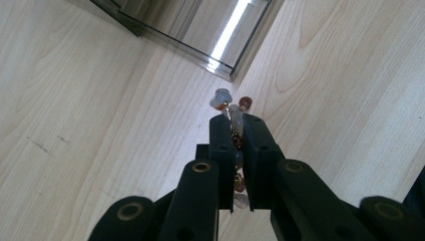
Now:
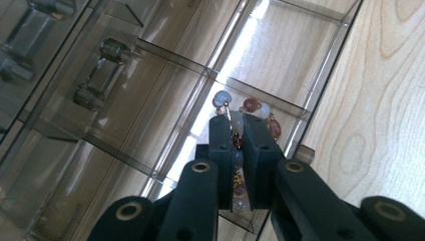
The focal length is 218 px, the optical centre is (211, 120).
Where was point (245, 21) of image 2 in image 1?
out of view
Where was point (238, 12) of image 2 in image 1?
out of view
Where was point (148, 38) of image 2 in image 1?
out of view
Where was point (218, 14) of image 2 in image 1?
out of view
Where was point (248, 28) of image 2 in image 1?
out of view
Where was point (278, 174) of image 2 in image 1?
on the gripper
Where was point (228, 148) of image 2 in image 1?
on the gripper
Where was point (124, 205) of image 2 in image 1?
on the gripper
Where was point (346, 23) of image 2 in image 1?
out of view
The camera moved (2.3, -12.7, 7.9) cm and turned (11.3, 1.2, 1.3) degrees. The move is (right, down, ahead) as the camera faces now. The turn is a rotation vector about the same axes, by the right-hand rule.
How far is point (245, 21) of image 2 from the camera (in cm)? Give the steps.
Same point in image 1: out of view, so can't triangulate
Depth by eye ≈ 15.7 cm
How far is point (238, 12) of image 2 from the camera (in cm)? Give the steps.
Same point in image 1: out of view, so can't triangulate
Depth by eye ≈ 16.0 cm
